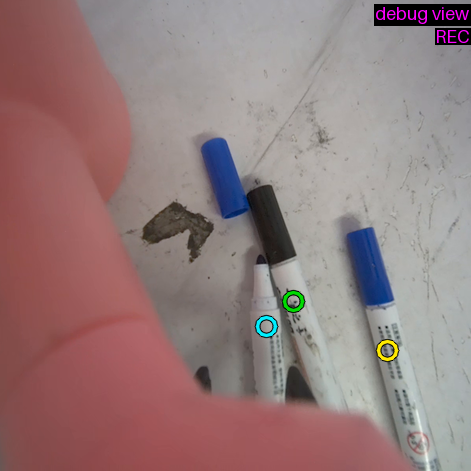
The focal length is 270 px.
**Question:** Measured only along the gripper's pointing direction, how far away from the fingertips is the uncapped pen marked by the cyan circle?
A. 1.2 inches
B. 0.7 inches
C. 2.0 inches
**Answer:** A. 1.2 inches

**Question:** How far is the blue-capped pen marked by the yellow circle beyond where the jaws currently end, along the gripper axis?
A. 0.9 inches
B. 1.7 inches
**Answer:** A. 0.9 inches

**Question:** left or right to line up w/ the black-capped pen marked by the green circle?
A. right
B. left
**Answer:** A. right

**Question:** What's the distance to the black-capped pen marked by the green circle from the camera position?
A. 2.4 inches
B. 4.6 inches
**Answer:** B. 4.6 inches

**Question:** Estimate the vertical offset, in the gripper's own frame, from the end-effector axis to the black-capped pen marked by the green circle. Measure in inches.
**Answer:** 0.4 inches up

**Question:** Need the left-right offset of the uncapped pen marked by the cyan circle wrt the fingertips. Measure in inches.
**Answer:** 0.3 inches to the right

